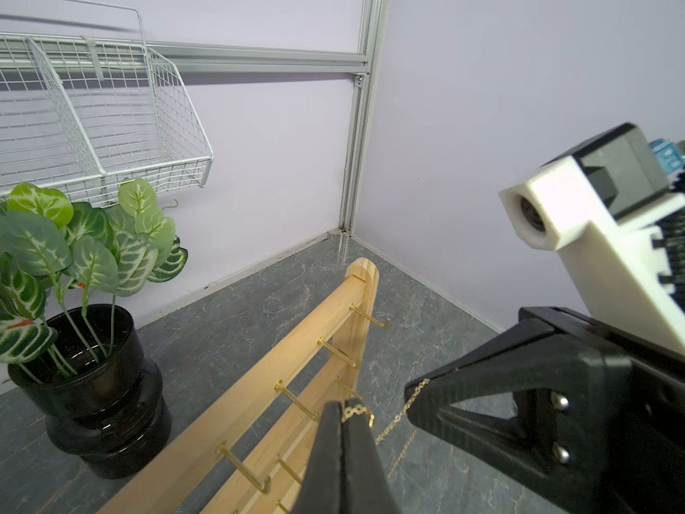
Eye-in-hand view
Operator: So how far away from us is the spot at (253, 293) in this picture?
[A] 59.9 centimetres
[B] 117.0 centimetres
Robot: [A]
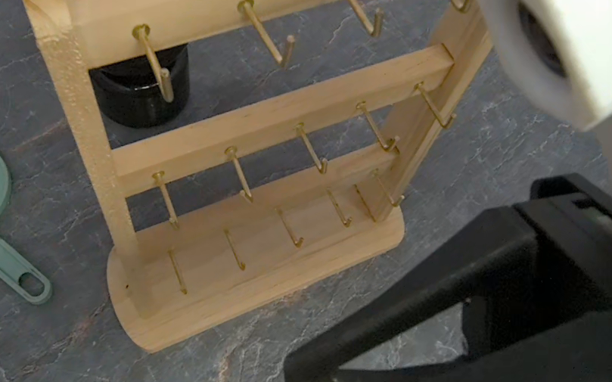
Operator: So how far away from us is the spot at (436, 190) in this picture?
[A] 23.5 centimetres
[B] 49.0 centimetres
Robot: [B]
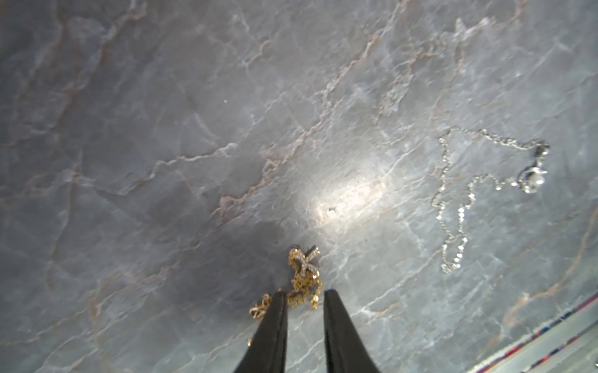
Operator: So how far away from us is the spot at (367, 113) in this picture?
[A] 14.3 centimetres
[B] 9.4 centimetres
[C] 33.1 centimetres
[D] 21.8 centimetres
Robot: [B]
